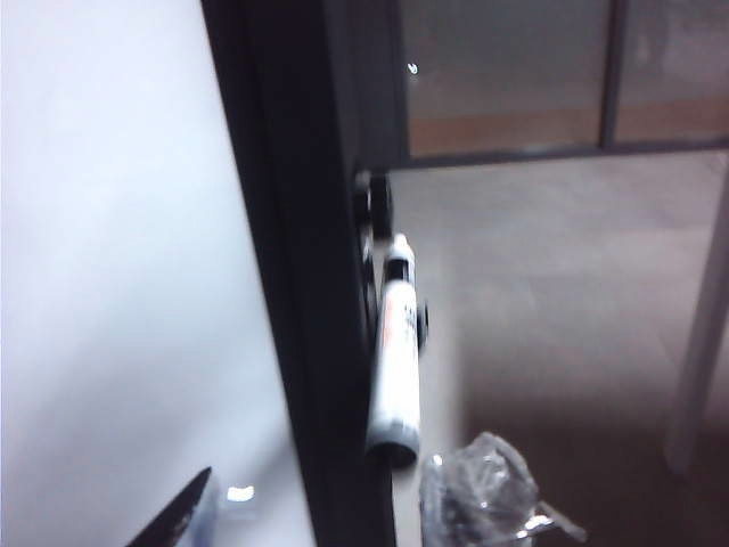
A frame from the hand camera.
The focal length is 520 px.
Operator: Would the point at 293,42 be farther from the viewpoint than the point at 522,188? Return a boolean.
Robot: false
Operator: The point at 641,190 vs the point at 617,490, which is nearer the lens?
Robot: point at 617,490
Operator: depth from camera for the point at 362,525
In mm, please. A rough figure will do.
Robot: 222
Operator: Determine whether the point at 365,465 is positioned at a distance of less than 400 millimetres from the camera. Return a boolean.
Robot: true
